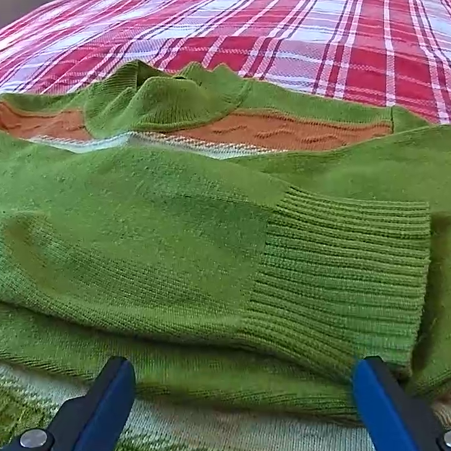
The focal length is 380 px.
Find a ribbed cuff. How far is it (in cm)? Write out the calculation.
Location: (339, 282)
Edge pixels: (255, 273), (424, 296)
Size in the image = sqrt((424 - 255)^2 + (296 - 273)^2) = 171 px
Real size ≈ 5.9 cm
Distance from the camera = focal length * real size / size in the image = 380 * 5.9 / 171 = 13.1 cm
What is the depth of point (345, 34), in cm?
35.7
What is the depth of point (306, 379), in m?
0.112
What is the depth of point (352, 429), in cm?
10.5
